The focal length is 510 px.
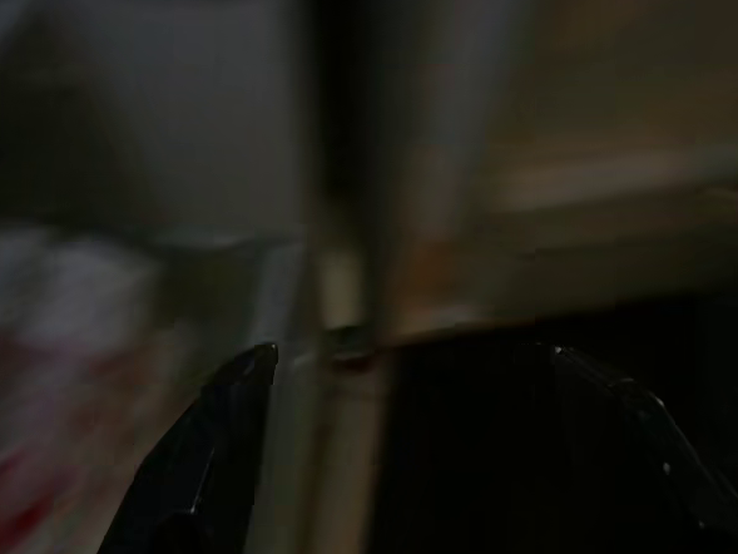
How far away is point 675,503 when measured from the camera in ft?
0.221

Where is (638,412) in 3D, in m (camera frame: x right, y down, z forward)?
(0.043, 0.022, 0.079)

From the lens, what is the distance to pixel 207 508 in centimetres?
7.0

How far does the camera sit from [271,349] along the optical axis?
106mm

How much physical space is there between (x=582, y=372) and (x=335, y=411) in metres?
0.711

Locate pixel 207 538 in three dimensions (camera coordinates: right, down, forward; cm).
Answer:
(-2.2, 3.6, 6.9)

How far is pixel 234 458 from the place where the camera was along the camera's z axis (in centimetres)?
8.2

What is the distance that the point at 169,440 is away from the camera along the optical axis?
7.7 cm

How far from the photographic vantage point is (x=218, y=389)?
0.088 m

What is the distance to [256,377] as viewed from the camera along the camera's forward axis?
0.095 metres

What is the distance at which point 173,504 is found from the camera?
67mm

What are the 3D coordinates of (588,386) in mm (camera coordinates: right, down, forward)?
(40, 20, 93)

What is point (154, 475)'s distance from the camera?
0.071m
